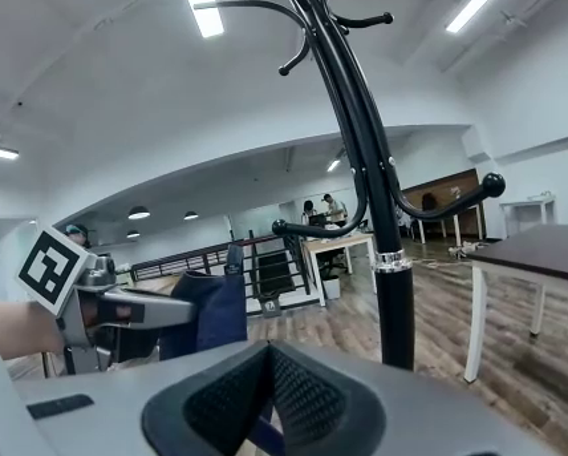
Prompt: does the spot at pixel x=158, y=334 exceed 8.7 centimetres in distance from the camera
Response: yes

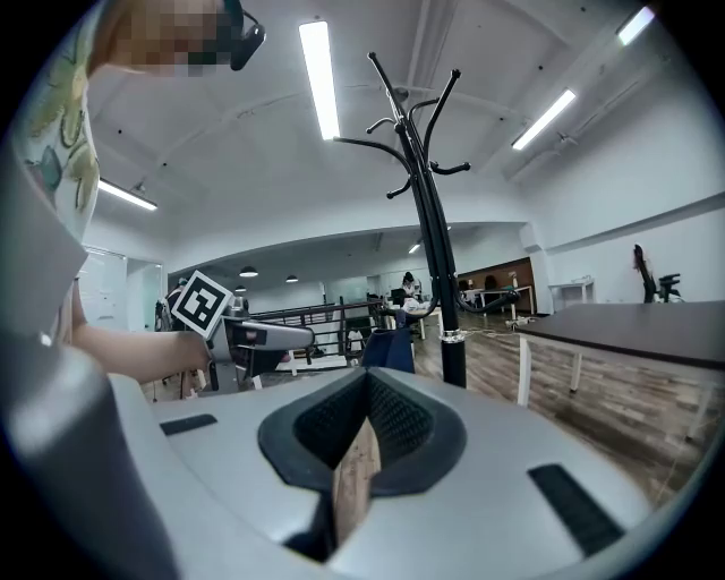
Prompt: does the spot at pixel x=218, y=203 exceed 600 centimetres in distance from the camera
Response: no

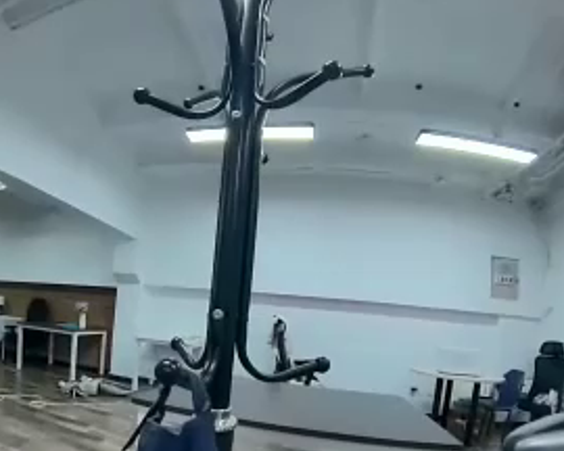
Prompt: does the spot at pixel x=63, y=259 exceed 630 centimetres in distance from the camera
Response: no

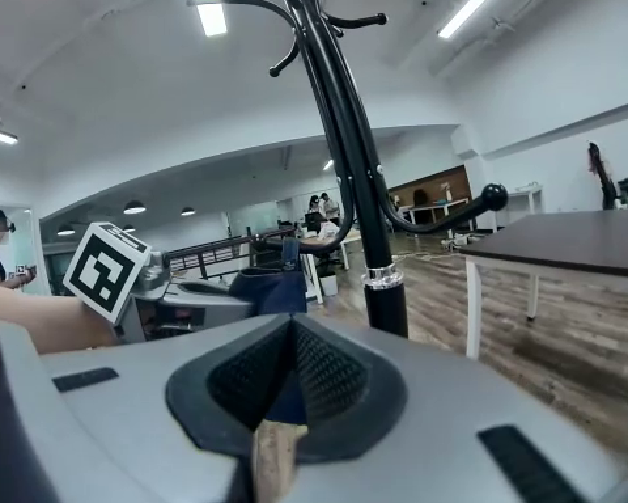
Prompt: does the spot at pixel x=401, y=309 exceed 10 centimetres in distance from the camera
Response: yes

